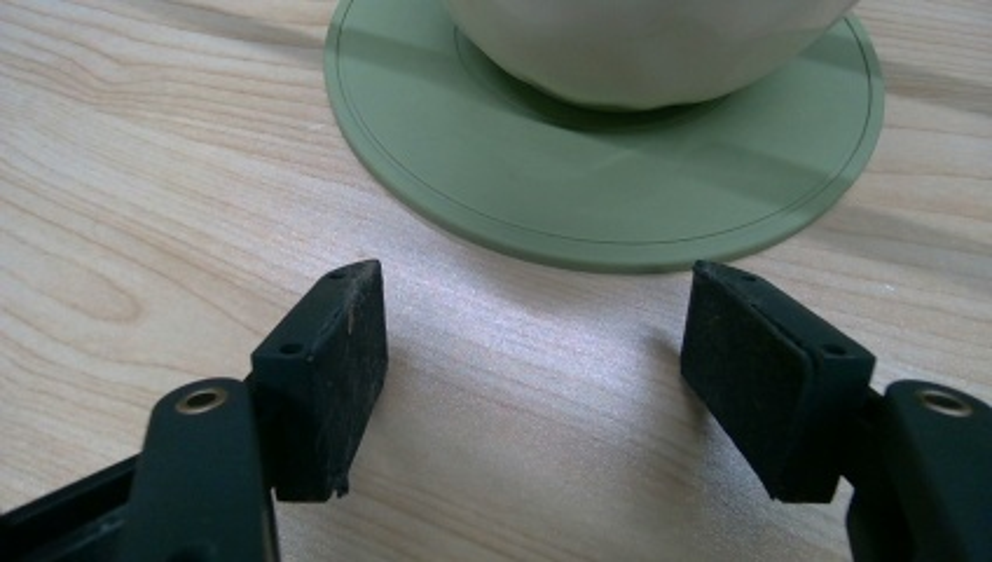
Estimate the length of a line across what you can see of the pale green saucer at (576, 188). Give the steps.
Actual span ≈ 13.7 cm
Edges: (341, 128), (872, 149)
Span in pixels = √((872 - 341)² + (149 - 128)²) = 531 px
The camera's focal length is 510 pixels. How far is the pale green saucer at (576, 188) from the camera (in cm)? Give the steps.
Depth = focal length × actual span / span in pixels = 510 × 13.7 / 531 = 13.2 cm
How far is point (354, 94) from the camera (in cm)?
13.8
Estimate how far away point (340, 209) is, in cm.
12.5
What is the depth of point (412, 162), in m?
0.127
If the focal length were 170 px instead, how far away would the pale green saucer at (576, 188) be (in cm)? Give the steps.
Depth = focal length × actual span / span in pixels = 170 × 13.7 / 531 = 4.4 cm
